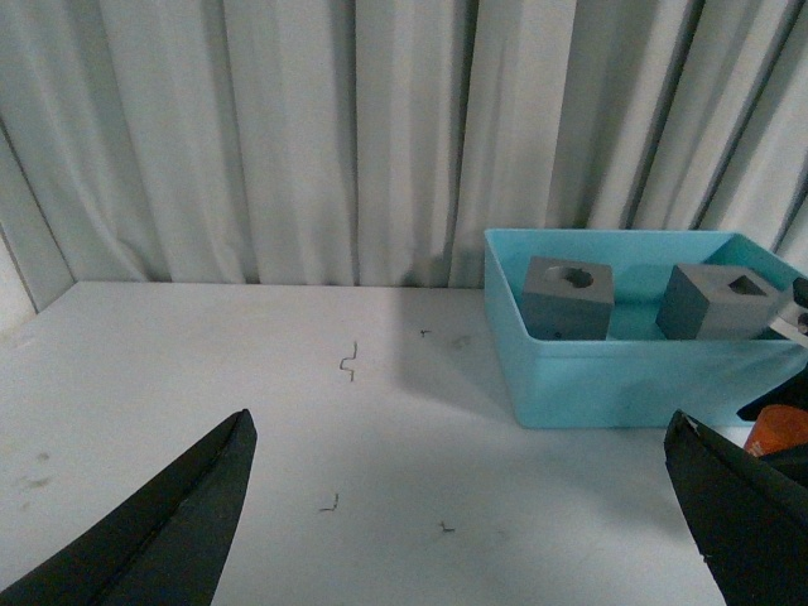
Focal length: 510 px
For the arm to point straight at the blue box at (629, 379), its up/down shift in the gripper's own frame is 0.19 m down.
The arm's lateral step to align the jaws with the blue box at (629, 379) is 0.18 m to the right.
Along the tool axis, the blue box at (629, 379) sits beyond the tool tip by 0.26 m.
